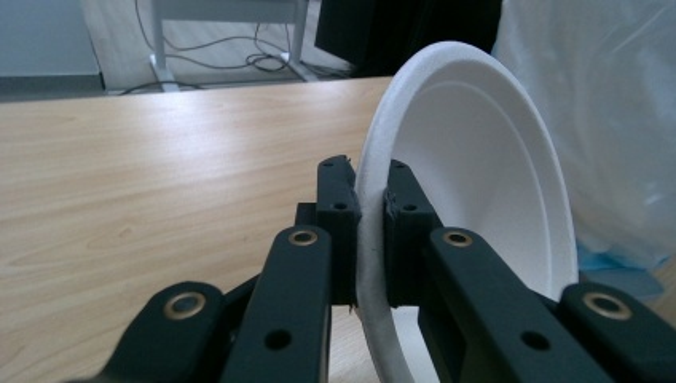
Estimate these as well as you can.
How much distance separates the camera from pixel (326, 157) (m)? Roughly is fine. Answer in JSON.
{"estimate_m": 0.37}
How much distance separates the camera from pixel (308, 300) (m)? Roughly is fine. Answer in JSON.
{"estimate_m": 0.06}
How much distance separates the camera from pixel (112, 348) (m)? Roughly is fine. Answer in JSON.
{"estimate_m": 0.19}
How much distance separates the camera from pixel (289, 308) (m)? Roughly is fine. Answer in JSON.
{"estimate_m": 0.06}
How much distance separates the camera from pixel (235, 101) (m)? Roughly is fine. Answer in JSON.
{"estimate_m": 0.42}
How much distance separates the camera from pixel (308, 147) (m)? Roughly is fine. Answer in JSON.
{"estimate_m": 0.38}
